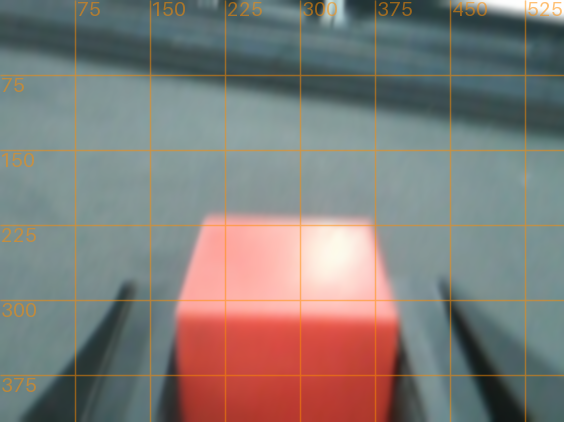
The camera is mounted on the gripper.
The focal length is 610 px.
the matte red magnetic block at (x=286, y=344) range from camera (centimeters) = 9.4
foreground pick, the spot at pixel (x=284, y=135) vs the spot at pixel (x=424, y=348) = spot at pixel (x=424, y=348)
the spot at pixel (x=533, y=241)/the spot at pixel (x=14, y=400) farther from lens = spot at pixel (x=533, y=241)
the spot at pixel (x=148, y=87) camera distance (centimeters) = 84.1
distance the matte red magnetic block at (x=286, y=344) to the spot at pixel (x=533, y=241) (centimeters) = 60.2
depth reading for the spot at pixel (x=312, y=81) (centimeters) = 89.7
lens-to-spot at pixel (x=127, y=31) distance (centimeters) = 87.7
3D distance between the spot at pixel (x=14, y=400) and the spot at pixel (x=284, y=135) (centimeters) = 46.8
